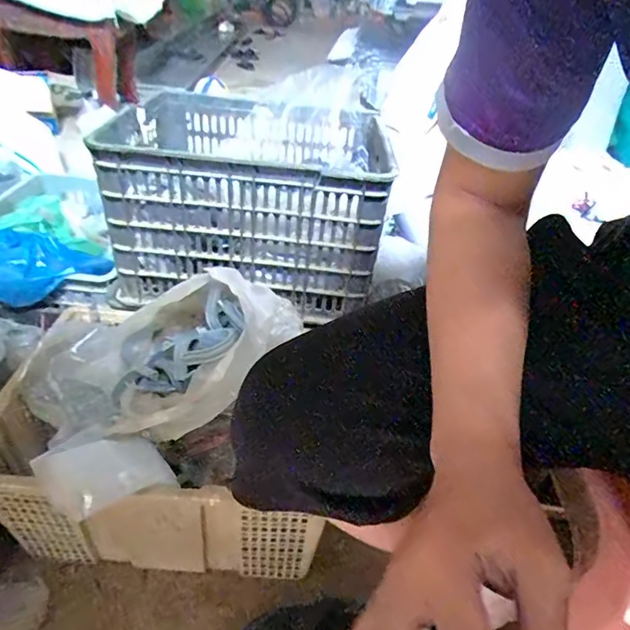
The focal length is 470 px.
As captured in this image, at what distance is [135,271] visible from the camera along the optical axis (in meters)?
0.779

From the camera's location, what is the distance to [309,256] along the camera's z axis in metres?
0.751

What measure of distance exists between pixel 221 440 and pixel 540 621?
52.9 centimetres

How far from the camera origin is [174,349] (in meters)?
0.685

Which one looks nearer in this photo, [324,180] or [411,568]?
[411,568]

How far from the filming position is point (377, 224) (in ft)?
2.316

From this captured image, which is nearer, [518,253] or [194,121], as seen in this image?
[518,253]

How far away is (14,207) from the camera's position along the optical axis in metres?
1.027

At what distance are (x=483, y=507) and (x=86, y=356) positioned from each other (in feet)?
2.186

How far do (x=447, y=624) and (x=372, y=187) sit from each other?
56.0 cm

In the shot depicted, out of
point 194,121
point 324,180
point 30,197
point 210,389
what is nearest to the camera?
point 210,389

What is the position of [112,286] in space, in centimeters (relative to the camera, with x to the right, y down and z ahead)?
(-37.0, -5.2, 86.4)

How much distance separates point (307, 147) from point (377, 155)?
146 mm

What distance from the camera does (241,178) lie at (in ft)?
2.178

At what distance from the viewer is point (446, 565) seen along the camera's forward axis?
0.219 m

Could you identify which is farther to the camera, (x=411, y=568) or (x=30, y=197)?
(x=30, y=197)

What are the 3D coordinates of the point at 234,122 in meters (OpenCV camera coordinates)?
(-0.161, -0.384, 0.943)

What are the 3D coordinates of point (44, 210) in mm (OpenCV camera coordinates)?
(-614, -236, 1076)

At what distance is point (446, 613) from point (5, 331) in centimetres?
94.2

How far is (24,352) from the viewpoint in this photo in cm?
84.2

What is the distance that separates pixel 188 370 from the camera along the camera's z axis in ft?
2.171

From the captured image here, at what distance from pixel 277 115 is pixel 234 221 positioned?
0.776ft

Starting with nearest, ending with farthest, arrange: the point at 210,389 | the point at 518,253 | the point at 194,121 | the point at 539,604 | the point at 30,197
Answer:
the point at 539,604 → the point at 518,253 → the point at 210,389 → the point at 194,121 → the point at 30,197
